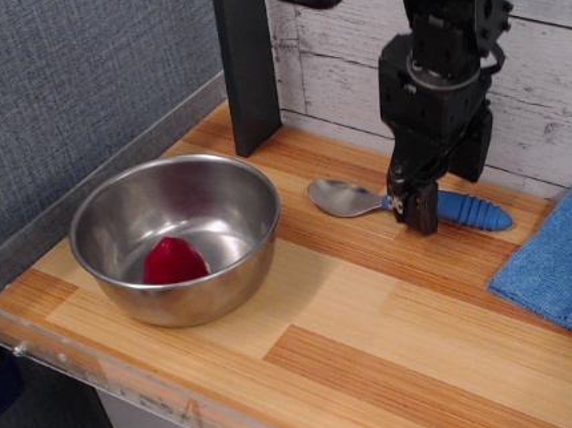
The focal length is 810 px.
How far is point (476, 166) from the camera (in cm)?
52.3
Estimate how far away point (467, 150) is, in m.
0.517
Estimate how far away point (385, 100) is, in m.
0.463
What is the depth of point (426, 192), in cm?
46.2
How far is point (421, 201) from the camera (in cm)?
46.8
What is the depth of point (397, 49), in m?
0.445
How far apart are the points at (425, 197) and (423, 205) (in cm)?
0.7
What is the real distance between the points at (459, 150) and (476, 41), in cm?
12.0
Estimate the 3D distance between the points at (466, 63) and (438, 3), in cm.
3.3
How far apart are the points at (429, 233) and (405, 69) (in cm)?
10.6
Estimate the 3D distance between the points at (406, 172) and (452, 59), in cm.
6.8
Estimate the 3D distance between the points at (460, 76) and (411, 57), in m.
0.032
